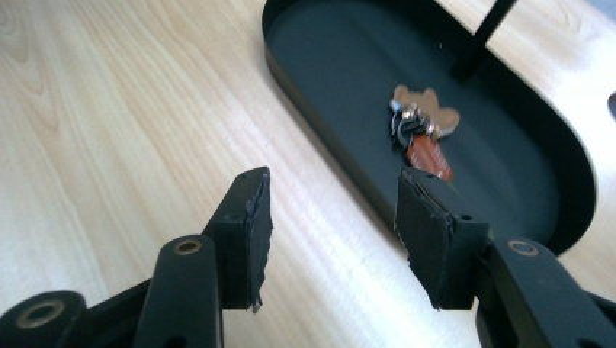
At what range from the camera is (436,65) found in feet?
0.927

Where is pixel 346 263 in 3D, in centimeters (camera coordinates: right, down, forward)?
(2.6, 6.0, 21.3)

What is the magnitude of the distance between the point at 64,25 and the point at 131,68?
3.26 inches

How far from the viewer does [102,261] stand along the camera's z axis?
205 mm

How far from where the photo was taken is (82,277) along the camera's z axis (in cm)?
20.1

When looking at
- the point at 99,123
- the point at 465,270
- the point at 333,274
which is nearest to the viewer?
the point at 465,270

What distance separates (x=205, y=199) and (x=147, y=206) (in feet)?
0.132

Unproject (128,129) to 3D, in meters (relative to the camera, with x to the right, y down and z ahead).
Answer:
(-0.138, -0.034, 0.243)

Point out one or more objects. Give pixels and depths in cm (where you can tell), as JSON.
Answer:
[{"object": "tray floor", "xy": [342, 65], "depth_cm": 27.7}, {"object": "keyring", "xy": [422, 131]}]

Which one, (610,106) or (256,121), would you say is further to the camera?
(610,106)

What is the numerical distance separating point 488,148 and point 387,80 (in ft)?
0.328

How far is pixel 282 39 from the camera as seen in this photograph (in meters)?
0.286

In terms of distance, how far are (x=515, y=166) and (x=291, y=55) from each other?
205 millimetres

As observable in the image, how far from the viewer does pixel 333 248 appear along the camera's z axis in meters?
0.216

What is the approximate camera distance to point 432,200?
0.078m

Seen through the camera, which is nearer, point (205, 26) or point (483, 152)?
point (483, 152)

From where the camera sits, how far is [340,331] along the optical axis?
0.646 ft

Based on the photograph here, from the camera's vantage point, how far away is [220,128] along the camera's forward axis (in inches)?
9.76
